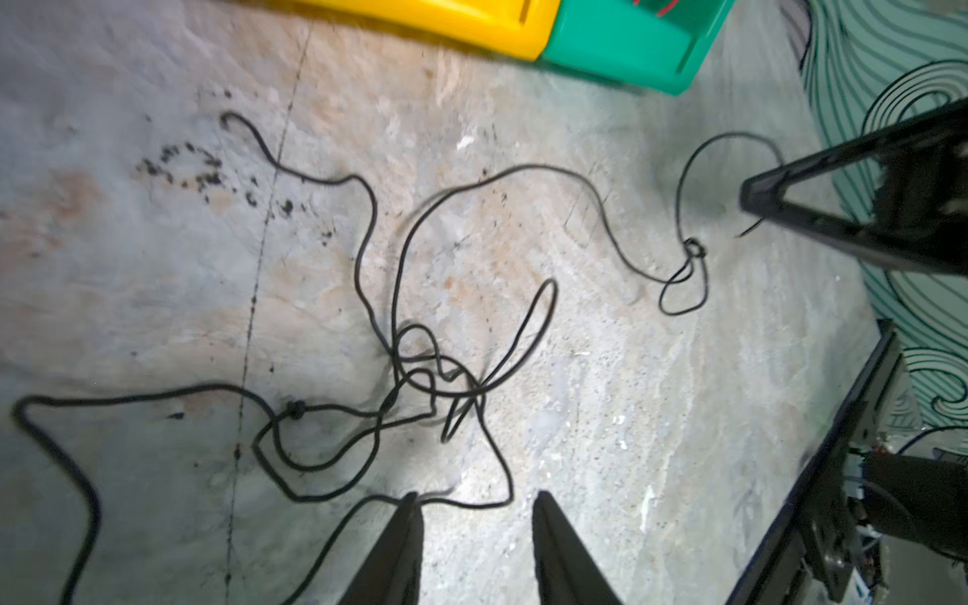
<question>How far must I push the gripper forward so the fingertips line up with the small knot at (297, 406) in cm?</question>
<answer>Looks like 2.8 cm.</answer>
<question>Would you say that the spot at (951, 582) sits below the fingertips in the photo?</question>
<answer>Yes.</answer>
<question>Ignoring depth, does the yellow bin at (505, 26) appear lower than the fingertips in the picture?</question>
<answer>No.</answer>
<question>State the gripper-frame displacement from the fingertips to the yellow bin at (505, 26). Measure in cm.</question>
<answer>1.4 cm right, 12.3 cm up and 11.4 cm forward to get there.</answer>
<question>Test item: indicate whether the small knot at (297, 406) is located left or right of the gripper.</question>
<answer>I'd say left.</answer>
